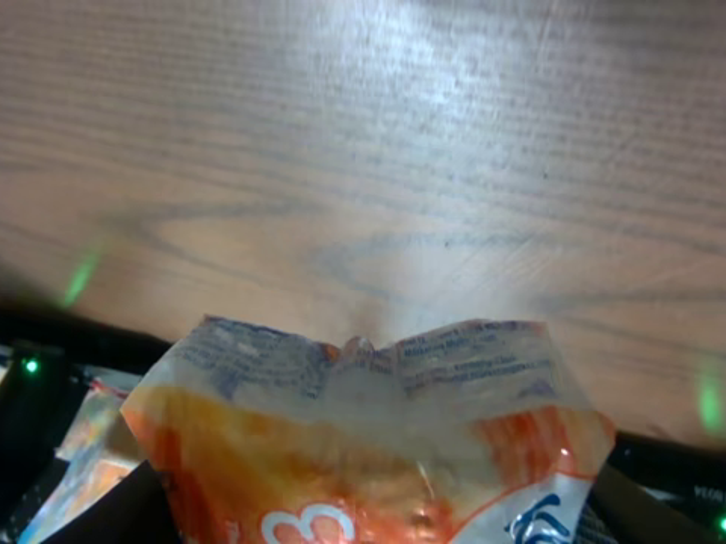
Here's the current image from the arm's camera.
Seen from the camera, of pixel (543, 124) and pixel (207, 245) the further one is pixel (207, 245).
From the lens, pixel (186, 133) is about 165 mm away.
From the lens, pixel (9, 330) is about 386 mm away.
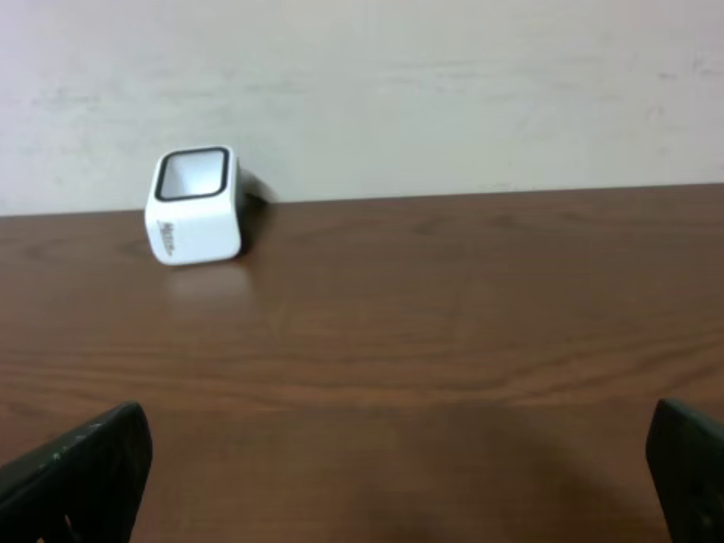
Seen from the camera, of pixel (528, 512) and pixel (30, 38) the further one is pixel (30, 38).
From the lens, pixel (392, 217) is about 562 mm away.
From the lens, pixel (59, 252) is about 569 mm away.
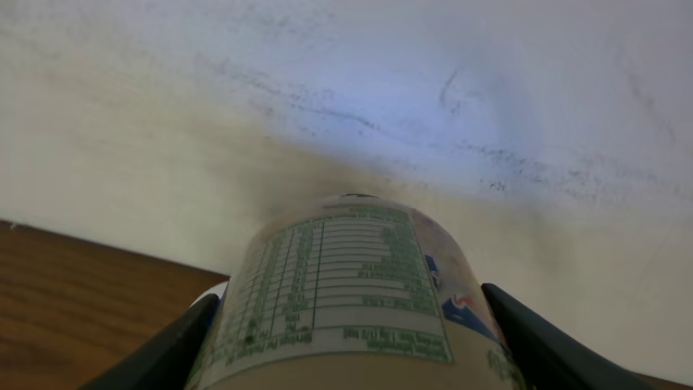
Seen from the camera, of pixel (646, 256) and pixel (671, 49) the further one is pixel (646, 256).
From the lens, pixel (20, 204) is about 200 mm away.
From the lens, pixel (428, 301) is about 63 mm away.
